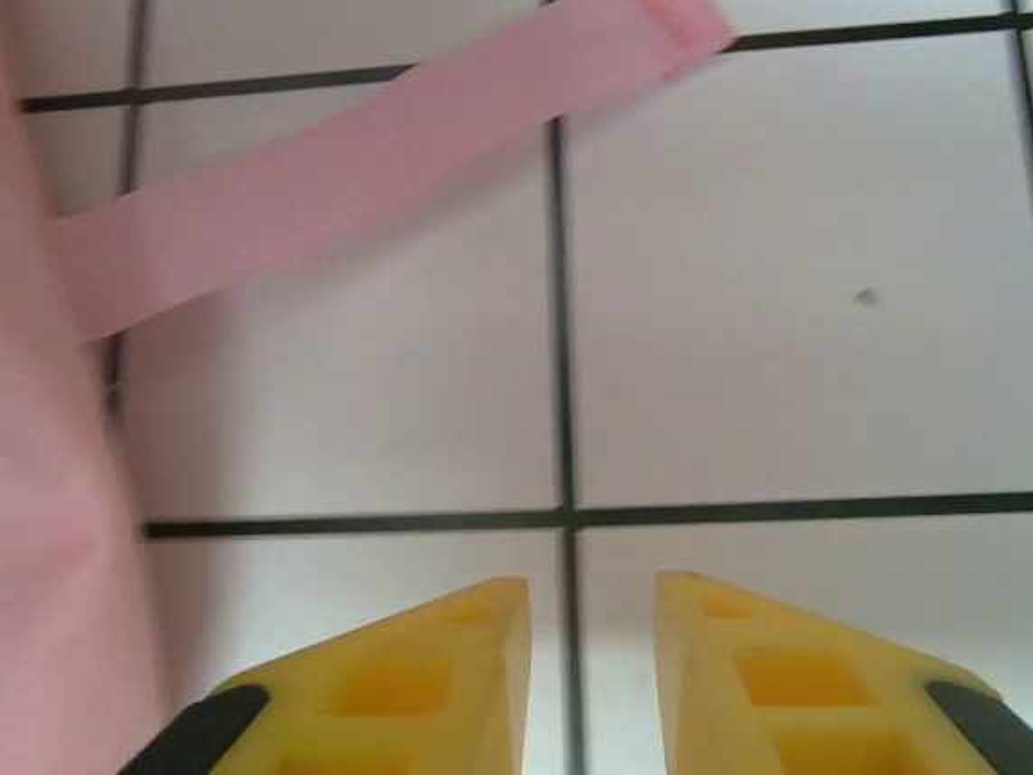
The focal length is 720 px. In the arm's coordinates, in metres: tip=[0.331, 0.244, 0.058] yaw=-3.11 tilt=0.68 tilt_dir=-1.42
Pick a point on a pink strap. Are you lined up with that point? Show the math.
Pink strap: at (194, 233)
Spot straight below the gripper: (616, 575)
Gap right in the image ≈ -0.093 m
Gap up in the image ≈ 0.075 m
Image right, in the arm's axes = (cos(yaw), sin(yaw)) = (cos(-3.11), sin(-3.11)) = (-1.000, -0.032)
Image up, in the arm's axes = (-sin(yaw), cos(yaw)) = (0.032, -1.000)
Move = gap right × image right + gap up × image up = -0.093 × (-1.000, -0.032) + 0.075 × (0.032, -1.000) = (0.095, -0.072) m
Target = tip + move = (0.331, 0.244) + (0.095, -0.072) = (0.426, 0.172) m
Length of the move = √(0.095² + (-0.072)²) = 0.119 m
Lined up (within 0.02 m)? 0.119 ≥ 0.02, so no
